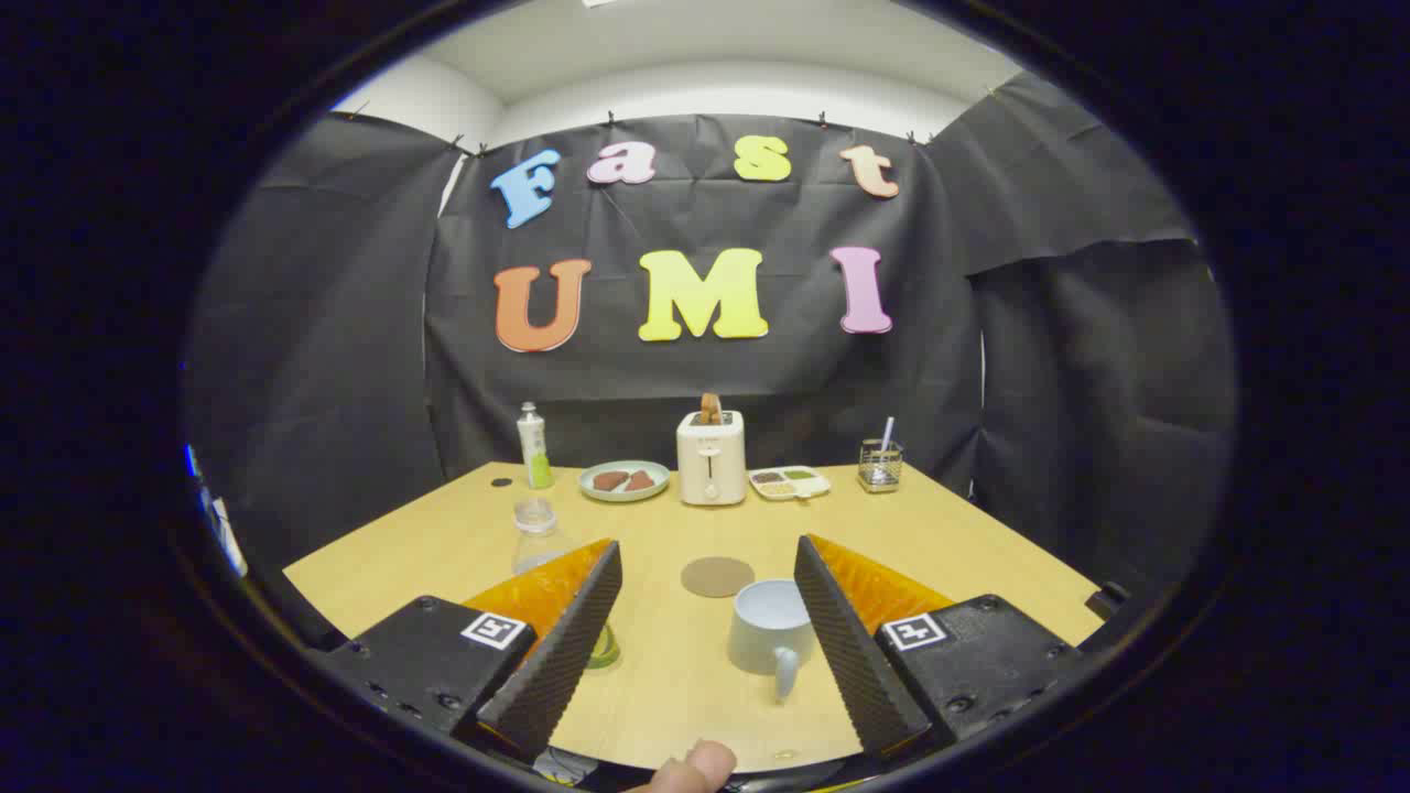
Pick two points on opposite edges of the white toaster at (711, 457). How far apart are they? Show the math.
True span: about 12.0 cm
Opposite edges: (677, 459), (743, 457)
Span in pixels = sqrt((743 - 677)^2 + (459 - 457)^2) = 66 px
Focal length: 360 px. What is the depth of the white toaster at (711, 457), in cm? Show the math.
Depth = focal length * true span / span in pixels = 360 * 12.0 / 66 = 65.5 cm
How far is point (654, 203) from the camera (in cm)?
90.1
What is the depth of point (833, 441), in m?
0.957
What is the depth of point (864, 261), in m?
0.921
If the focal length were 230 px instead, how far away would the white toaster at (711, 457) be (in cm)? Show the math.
Depth = focal length * true span / span in pixels = 230 * 12.0 / 66 = 41.8 cm
